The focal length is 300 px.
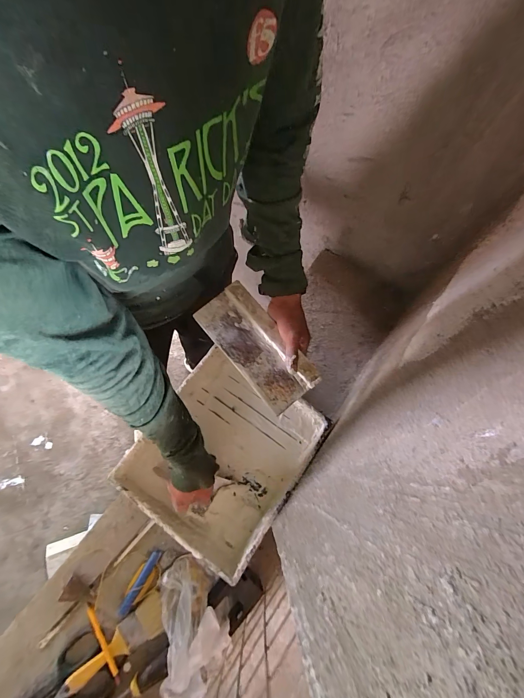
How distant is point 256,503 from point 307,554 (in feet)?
1.085

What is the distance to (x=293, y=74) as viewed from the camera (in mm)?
337

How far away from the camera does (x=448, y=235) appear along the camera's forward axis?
55.5cm

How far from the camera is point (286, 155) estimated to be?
0.414 m

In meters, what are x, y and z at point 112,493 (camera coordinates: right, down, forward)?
(-0.591, 0.571, 1.196)

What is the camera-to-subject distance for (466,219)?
51.1 centimetres

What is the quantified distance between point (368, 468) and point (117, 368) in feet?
1.014

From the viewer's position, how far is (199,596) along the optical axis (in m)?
0.538

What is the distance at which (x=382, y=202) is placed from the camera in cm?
59.8

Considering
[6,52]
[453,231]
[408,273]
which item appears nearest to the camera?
[6,52]

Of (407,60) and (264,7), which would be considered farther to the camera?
(407,60)

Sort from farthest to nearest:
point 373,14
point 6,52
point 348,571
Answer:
point 373,14 → point 348,571 → point 6,52

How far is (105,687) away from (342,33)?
3.512 ft

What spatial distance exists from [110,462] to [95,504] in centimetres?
16.0

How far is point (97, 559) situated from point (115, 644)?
0.132m

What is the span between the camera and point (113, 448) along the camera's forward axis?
1.238 m

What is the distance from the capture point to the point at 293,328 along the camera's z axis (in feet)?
1.717

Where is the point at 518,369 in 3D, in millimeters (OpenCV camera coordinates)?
(154, 12, 182)

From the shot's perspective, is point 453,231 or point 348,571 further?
point 453,231

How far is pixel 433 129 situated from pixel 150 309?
0.545 metres

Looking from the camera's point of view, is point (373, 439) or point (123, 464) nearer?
point (373, 439)

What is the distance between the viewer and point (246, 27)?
231 millimetres

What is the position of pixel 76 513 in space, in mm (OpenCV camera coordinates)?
(-721, 640, 1178)
